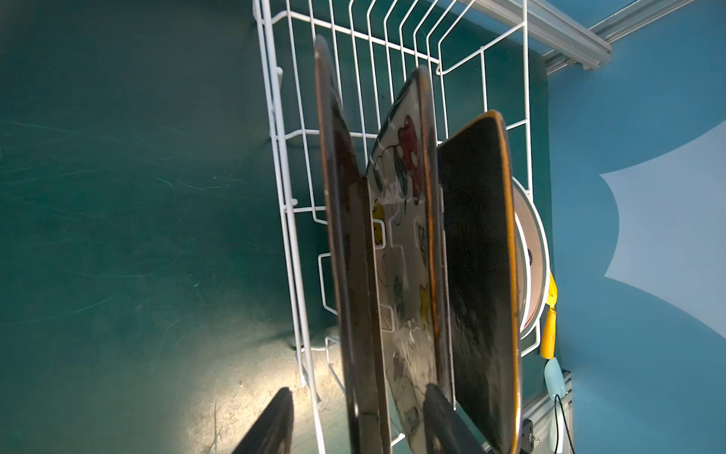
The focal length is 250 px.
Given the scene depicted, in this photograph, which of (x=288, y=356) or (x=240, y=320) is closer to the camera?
(x=240, y=320)

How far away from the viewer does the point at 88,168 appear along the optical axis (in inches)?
7.91

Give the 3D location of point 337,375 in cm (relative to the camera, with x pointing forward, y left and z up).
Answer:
(32.1, 2.5, -14.5)

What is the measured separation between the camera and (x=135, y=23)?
0.215 meters

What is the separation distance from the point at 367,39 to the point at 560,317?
74.4 centimetres

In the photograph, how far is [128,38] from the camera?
0.698 feet

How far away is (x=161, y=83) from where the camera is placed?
0.737 ft

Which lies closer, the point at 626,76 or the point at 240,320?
the point at 240,320

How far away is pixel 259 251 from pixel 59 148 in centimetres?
16.2

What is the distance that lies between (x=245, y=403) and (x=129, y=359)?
11.2 centimetres

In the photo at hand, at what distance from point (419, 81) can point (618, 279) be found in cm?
72.6

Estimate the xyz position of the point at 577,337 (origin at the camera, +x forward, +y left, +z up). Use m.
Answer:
(0.640, -0.557, -0.197)

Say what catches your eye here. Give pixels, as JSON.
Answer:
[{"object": "outermost square plate", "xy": [352, 255]}]

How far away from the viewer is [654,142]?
1.601 feet

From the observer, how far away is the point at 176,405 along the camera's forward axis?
238 mm

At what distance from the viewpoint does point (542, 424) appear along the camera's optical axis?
58.7 centimetres

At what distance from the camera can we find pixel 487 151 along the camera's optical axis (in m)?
0.142

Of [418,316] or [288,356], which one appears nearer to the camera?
[418,316]
